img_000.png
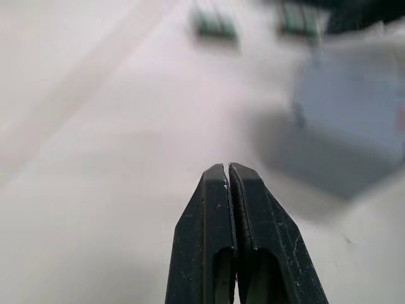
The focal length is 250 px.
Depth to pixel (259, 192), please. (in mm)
71 millimetres.
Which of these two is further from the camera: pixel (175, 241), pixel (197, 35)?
Pixel (197, 35).
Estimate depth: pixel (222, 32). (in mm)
280 millimetres.
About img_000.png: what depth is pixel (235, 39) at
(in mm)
275 millimetres.
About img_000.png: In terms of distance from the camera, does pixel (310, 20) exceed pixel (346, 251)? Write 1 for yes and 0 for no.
1
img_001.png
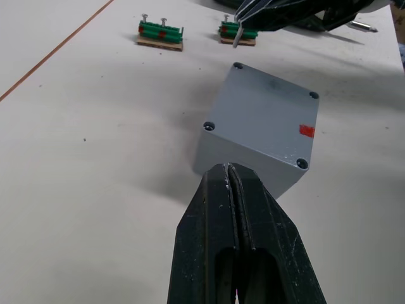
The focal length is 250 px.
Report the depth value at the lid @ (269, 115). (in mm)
166 millimetres.
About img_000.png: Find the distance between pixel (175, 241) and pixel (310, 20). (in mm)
322 millimetres.
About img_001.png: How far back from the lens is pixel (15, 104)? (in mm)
208 millimetres.
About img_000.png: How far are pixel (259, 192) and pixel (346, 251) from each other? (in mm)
128 millimetres.
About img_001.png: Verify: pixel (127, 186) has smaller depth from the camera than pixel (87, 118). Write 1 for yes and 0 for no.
1
